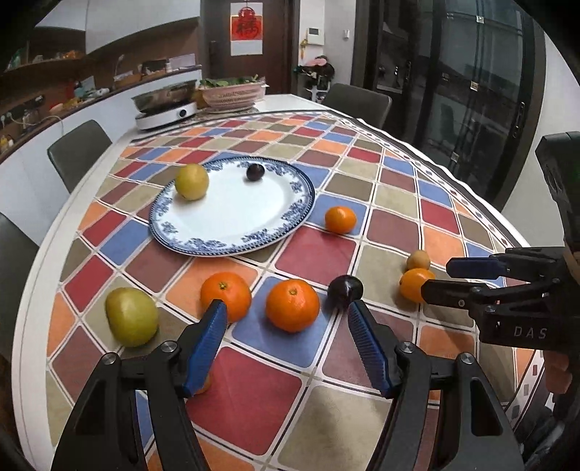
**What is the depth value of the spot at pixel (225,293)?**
~15.2cm.

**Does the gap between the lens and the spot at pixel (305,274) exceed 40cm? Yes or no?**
No.

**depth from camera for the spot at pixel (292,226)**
~22.7cm.

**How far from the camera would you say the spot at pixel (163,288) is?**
~18.5cm.

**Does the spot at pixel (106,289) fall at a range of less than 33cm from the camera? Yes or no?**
Yes.

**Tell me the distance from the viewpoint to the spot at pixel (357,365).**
~14.3cm.

